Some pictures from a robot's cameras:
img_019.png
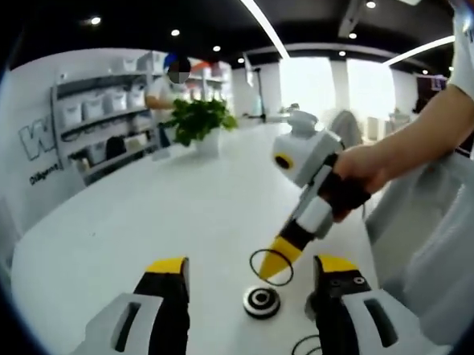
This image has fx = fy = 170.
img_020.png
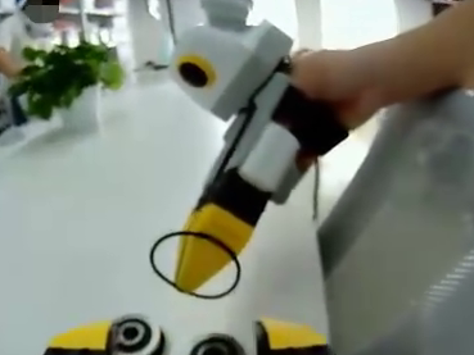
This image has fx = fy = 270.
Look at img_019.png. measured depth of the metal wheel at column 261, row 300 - 0.15 m
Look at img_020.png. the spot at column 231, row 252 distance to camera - 0.13 m
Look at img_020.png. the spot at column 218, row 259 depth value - 0.13 m
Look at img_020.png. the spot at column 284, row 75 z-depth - 0.15 m
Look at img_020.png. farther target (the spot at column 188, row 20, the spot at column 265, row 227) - The spot at column 188, row 20
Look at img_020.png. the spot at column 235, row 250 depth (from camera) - 0.14 m
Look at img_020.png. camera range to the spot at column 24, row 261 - 0.23 m
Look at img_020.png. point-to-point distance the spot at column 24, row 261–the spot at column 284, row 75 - 0.32 m
